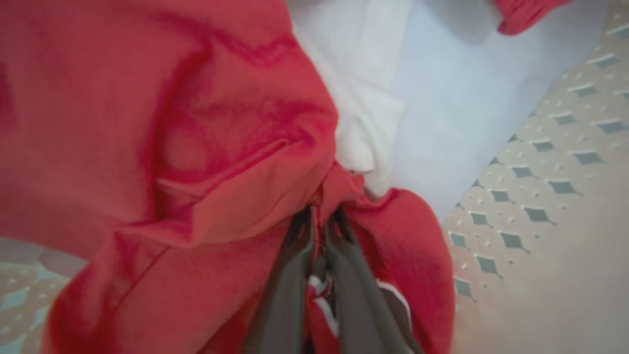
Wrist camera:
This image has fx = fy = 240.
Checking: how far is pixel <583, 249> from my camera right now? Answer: about 6.6 cm
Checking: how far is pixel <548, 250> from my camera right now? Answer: about 7.5 cm
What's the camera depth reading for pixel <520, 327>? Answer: about 7.1 cm
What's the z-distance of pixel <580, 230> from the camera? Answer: about 6.9 cm
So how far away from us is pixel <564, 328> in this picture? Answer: about 6.2 cm
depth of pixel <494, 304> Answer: about 8.0 cm
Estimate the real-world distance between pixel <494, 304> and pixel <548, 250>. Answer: about 2.5 cm
